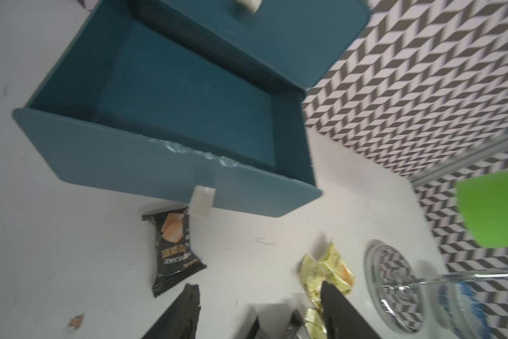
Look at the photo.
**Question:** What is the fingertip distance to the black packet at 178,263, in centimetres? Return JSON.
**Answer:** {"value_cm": 14.3}

